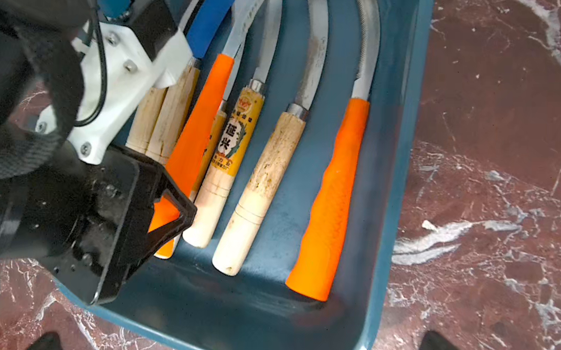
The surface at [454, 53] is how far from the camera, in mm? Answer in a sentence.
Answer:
From the viewpoint of this photo, the surface at [454, 53] is 282 millimetres away.
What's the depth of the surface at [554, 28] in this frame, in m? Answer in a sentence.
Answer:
The camera sees the surface at [554, 28] at a depth of 0.270 metres.
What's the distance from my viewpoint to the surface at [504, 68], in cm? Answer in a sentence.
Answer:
The distance between the lens and the surface at [504, 68] is 27.5 centimetres.
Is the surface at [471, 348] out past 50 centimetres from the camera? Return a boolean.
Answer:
false
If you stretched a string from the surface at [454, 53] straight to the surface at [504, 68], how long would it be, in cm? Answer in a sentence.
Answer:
The surface at [454, 53] and the surface at [504, 68] are 3.4 centimetres apart.
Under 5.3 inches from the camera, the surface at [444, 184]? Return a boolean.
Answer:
false
